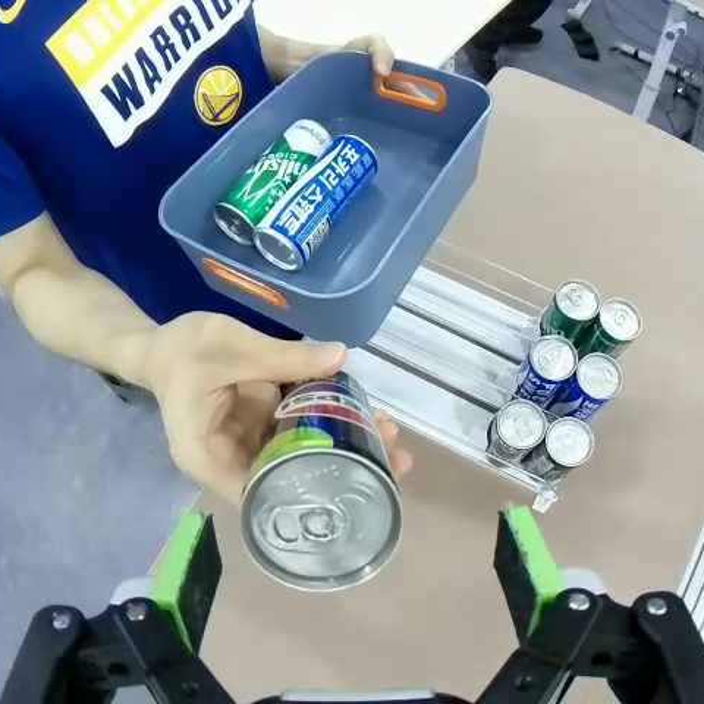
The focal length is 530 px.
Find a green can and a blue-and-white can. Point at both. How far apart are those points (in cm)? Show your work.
Green can: pixel (286, 160), depth ≈ 45.7 cm
Blue-and-white can: pixel (295, 226), depth ≈ 42.2 cm
Offset across the image ≈ 7.4 cm
Depth offset = 45.7 - 42.2 = 3.5 cm
Total distance = sqrt(offset across the image^2 + depth offset^2) = sqrt(7.4^2 + 3.5^2) = 8.2 cm
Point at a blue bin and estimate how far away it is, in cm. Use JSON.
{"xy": [426, 143], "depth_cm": 52.1}
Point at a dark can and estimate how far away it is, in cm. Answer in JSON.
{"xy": [321, 509], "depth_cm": 17.7}
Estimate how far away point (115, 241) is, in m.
0.490
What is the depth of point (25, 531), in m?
1.482
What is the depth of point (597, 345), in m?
0.565
